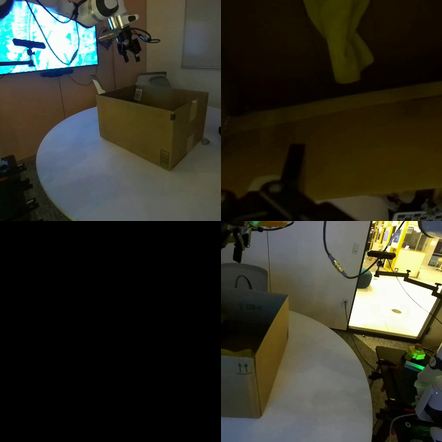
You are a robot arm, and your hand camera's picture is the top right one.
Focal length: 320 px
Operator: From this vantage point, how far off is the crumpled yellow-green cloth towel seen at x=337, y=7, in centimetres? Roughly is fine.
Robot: 48cm
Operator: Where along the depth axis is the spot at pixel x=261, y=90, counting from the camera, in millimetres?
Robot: 636mm
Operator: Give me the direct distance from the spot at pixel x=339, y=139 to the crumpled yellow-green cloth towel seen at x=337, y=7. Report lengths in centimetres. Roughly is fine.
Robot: 19cm
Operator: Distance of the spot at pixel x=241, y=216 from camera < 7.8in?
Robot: Yes
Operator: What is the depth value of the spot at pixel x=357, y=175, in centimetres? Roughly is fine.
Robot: 44cm
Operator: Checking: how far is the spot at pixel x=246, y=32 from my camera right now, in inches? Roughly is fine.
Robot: 22in
